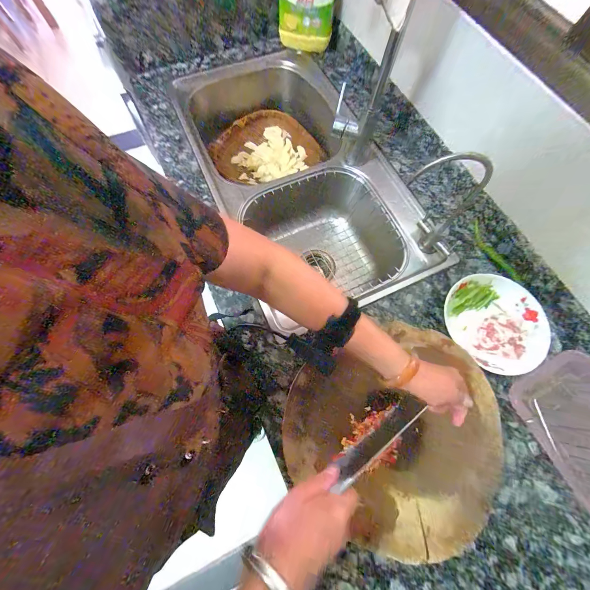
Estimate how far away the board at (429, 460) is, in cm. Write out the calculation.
Edges: (392, 321), (393, 560)
True span ~ 37.1 cm
Apparent span = sqrt((393 - 392)**2 + (560 - 321)**2) = 239 px
Focal length ~ 260 px
Depth = focal length * true span / apparent span = 260 * 37.1 / 239 = 40.4 cm
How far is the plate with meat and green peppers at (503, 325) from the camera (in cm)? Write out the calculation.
Edges: (444, 324), (549, 324)
True span ~ 19.9 cm
Apparent span = 549 - 444 = 105 px
Depth = focal length * true span / apparent span = 260 * 19.9 / 105 = 49.3 cm
